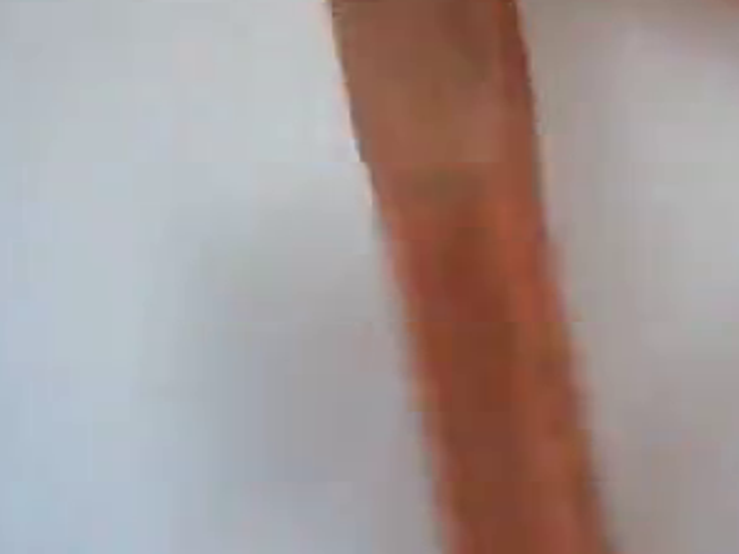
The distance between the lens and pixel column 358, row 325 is 0.16 m.
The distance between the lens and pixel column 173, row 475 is 0.17 m.
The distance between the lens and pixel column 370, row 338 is 0.16 m.
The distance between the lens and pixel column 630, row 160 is 0.15 m.
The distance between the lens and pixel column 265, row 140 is 0.16 m.
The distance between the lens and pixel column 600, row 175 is 0.16 m.
